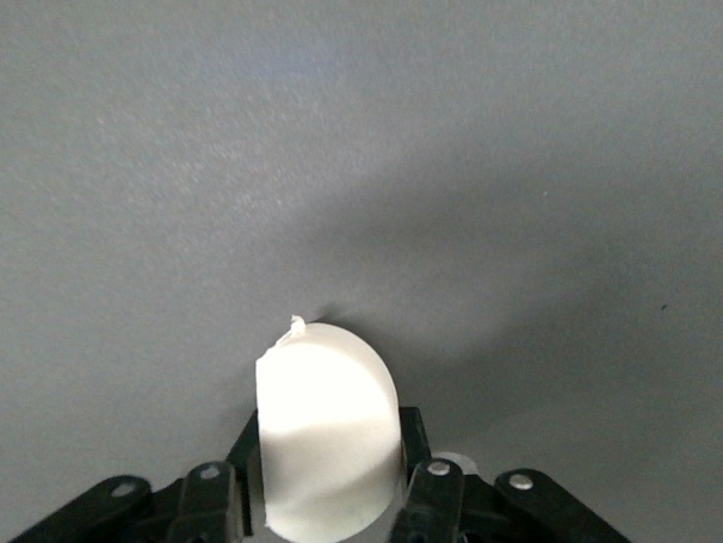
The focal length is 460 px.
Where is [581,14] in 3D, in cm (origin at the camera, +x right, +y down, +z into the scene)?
(6.9, -8.1, 14.5)

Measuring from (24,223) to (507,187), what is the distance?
0.17m

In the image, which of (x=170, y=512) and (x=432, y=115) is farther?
(x=432, y=115)

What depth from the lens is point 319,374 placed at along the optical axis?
13.5 cm

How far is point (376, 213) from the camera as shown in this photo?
15.7 centimetres

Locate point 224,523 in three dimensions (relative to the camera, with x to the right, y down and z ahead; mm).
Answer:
(-27, 50, 92)

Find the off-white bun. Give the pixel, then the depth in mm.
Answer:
(326,430), 135 mm

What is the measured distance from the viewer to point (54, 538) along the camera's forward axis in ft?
0.31

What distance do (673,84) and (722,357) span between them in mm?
97

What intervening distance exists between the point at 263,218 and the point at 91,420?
4.01 inches

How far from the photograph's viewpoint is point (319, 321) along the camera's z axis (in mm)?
164

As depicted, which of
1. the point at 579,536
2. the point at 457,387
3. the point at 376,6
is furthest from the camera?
the point at 457,387

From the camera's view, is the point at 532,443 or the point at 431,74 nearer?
the point at 431,74

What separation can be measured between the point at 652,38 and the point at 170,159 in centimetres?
16.1

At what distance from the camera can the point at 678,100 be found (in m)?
0.15

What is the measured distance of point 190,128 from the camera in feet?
0.51

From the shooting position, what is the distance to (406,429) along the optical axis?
0.14 metres

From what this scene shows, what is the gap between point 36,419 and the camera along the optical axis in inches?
6.85
